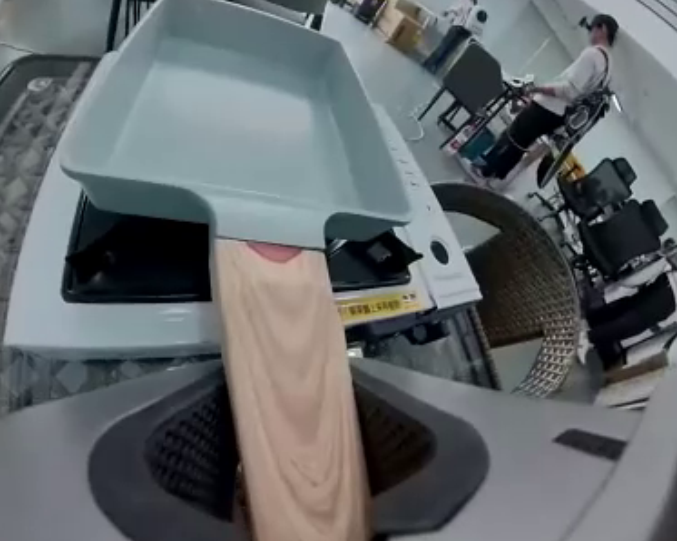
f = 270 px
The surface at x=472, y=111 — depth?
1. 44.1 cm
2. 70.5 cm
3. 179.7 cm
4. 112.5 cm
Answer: 3.
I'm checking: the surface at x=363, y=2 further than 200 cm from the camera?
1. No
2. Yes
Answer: 2.
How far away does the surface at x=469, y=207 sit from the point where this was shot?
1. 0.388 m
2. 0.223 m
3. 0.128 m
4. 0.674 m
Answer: 4.
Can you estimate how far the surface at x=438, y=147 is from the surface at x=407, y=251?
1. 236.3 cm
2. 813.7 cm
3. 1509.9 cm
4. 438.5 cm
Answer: 1.
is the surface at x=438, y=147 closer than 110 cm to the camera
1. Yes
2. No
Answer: 2.
